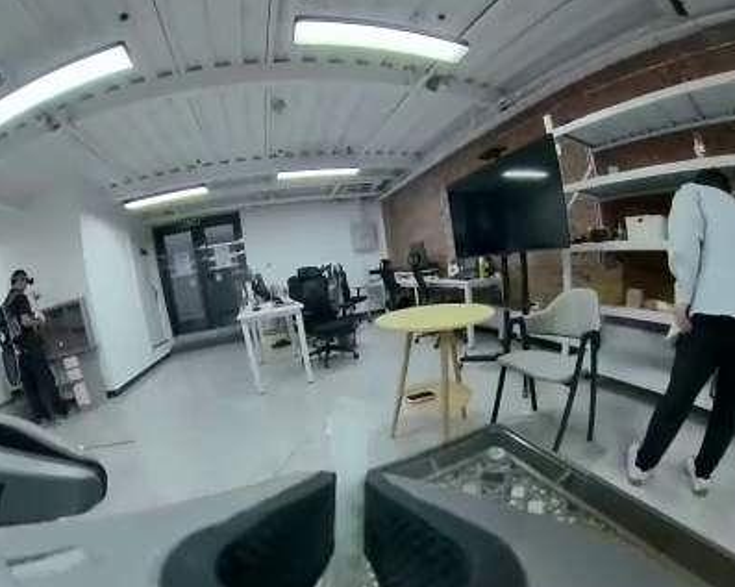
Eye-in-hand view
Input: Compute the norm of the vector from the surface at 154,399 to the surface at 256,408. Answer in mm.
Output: 1503 mm
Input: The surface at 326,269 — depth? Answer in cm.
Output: 423.8 cm
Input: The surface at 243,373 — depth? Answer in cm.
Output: 311.6 cm
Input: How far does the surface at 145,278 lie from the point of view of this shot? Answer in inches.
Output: 164.2 in
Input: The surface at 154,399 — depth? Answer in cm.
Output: 248.6 cm
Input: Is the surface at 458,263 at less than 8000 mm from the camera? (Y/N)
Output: Y
